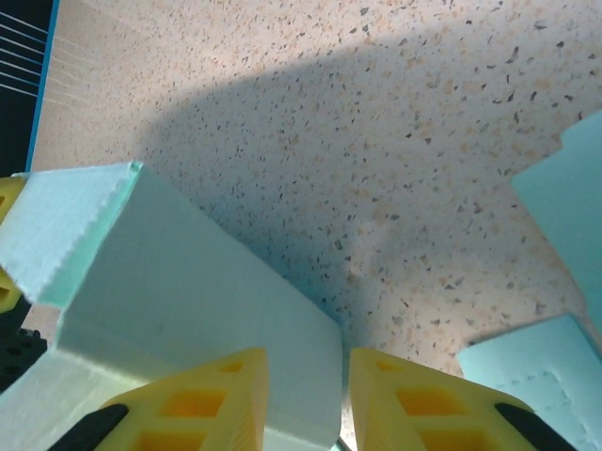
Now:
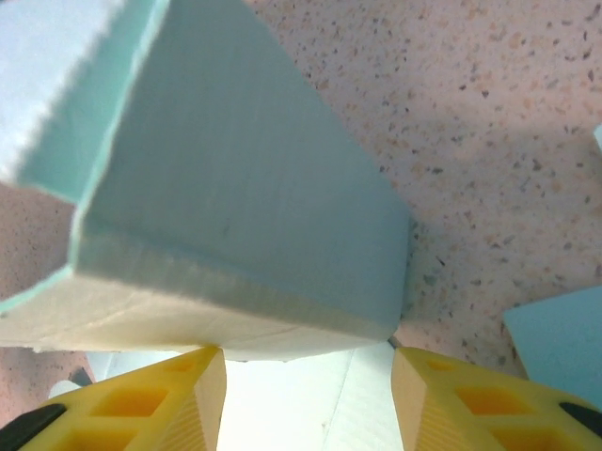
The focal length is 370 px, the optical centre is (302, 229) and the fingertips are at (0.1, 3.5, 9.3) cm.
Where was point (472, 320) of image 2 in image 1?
[436, 357]
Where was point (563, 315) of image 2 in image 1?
[510, 353]
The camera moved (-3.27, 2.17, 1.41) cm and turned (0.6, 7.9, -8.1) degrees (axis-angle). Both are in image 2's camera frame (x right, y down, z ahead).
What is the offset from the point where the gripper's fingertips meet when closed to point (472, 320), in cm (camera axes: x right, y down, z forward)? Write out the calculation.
In image 1: (436, 357)
Lens distortion: small
Corrected for the turn = (436, 357) rotated by (-0.6, -7.9, 8.1) degrees = (363, 370)
Parallax in x = 363 − 472 = -109 px
Pixels from centre = 363 − 302 = 61 px
Depth = (focal length × move right − pixels from centre × move ahead) ÷ parallax = (370 × (-3.27) − 61 × 1.41) ÷ (-109) = (-1209.9 − 86.01) ÷ (-109) = -1295.91 ÷ (-109) = 11.9 cm
Right of the camera = (x − centre x) × depth ÷ focal length = (472 − 302) × 11.9 ÷ 370 = 5.5 cm
Down from the camera = (y − centre y) × depth ÷ focal length = (320 − 229) × 11.9 ÷ 370 = 2.9 cm
From the fingertips = (right, down, depth) − fingertips = (5.5, 2.9, 11.9) − (0.1, 3.5, 9.3) = (5.4, -0.6, 2.6) cm
Between the fingers? no
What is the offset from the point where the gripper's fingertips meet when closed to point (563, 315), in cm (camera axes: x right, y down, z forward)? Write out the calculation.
In image 1: (510, 353)
Lens distortion: small
Corrected for the turn = (510, 353) rotated by (-0.6, -7.9, 8.1) degrees = (430, 373)
Parallax in x = 430 − 563 = -133 px
Pixels from centre = 430 − 302 = 128 px
Depth = (focal length × move right − pixels from centre × move ahead) ÷ parallax = (370 × (-3.27) − 128 × 1.41) ÷ (-133) = (-1209.9 − 180.48) ÷ (-133) = -1390.38 ÷ (-133) = 10.5 cm
Right of the camera = (x − centre x) × depth ÷ focal length = (563 − 302) × 10.5 ÷ 370 = 7.4 cm
Down from the camera = (y − centre y) × depth ÷ focal length = (315 − 229) × 10.5 ÷ 370 = 2.4 cm
From the fingertips = (right, down, depth) − fingertips = (7.4, 2.4, 10.5) − (0.1, 3.5, 9.3) = (7.3, -1.1, 1.2) cm
Between the fingers? no
